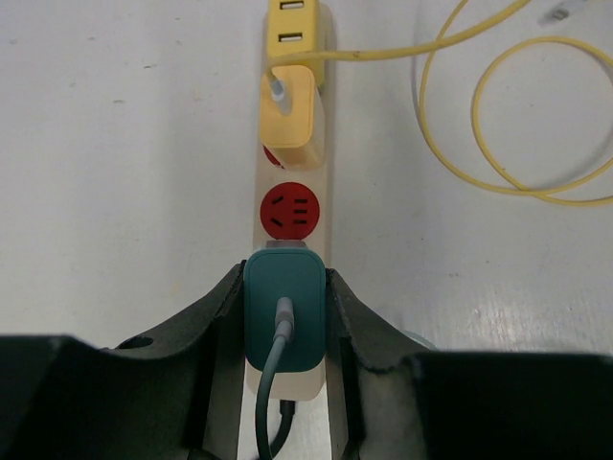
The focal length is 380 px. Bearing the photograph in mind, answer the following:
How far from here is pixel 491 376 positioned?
1.26 inches

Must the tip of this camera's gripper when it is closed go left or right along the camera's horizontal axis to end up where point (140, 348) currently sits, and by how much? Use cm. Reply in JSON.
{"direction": "left", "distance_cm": 2.6}

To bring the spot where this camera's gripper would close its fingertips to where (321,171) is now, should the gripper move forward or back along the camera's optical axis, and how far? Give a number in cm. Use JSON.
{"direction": "forward", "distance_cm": 8.0}

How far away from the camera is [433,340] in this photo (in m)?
0.235

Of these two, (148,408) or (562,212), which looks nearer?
(148,408)

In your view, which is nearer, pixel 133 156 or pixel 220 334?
pixel 220 334

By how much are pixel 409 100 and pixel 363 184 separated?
66 millimetres

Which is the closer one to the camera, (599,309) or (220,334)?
(220,334)

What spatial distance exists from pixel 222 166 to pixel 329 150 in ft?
0.255

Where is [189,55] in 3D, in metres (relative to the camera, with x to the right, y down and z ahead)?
(-0.089, -0.136, 0.286)

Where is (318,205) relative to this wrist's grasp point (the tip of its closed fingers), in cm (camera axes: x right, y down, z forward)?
(1.4, -3.4, 7.7)

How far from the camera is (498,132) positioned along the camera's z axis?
0.793 ft

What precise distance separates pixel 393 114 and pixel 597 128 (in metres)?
0.126

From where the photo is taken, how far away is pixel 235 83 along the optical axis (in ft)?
0.909

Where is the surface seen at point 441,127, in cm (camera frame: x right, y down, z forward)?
(9.0, -7.0, 24.8)

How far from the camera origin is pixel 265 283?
12.5cm

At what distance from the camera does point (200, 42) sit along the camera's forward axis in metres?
0.285

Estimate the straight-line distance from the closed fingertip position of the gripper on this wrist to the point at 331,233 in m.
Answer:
0.107

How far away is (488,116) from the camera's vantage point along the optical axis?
0.800 feet

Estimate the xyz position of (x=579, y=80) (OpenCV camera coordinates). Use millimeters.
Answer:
(175, -97, 237)

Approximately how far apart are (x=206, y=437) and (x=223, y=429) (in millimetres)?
15

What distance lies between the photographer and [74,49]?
305mm

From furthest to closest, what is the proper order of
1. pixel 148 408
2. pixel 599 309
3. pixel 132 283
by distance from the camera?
1. pixel 132 283
2. pixel 599 309
3. pixel 148 408

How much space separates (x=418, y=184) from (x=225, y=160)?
0.446 ft

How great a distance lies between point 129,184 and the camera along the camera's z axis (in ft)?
0.928

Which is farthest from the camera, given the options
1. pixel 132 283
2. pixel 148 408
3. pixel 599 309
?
pixel 132 283

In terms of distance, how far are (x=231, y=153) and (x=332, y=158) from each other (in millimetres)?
74
